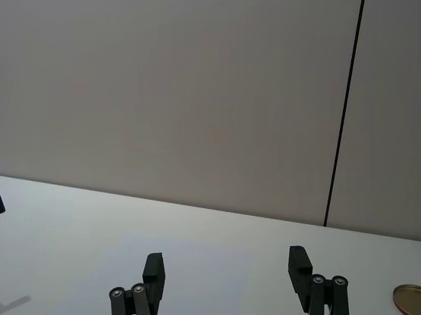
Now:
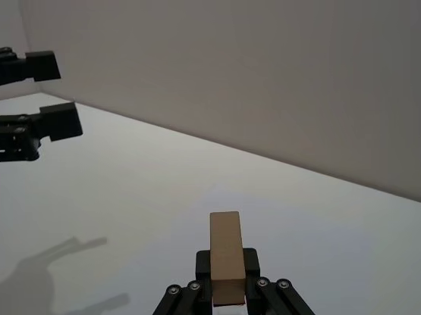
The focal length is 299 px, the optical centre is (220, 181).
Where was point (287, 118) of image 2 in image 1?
[183, 169]
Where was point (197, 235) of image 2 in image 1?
[113, 277]
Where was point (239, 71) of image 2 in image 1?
[138, 135]
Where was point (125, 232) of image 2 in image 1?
[47, 286]
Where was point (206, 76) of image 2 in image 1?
[111, 140]
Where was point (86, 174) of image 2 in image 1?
[3, 242]
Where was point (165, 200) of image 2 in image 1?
[83, 253]
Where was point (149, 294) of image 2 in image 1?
out of view
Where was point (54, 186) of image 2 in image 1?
out of view
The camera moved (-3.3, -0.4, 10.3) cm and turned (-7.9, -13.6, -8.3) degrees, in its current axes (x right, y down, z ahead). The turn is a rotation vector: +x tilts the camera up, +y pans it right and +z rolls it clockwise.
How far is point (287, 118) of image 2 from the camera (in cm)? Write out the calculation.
In image 1: (183, 169)
Lens distortion: small
Without the rotation = (183, 169) rotated by (7.9, 13.6, 8.3) degrees = (259, 127)
Disparity in x = 259 - 287 = -28 px
Pixels from centre = 259 - 220 = 39 px
Depth = (focal length · move right - pixels from centre · move ahead) / disparity = (299 · (-3.3) - 39 · 10.3) / (-28) = (-986.7 - 401.7) / (-28) = -1388.4 / (-28) = 49.6 cm
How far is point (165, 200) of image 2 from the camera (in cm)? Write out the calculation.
In image 1: (83, 253)
Lens distortion: small
Without the rotation = (83, 253) rotated by (7.9, 13.6, 8.3) degrees = (158, 193)
Disparity in x = 158 - 165 = -7 px, too small to triangulate
Estimated depth ≈ 39.2 cm
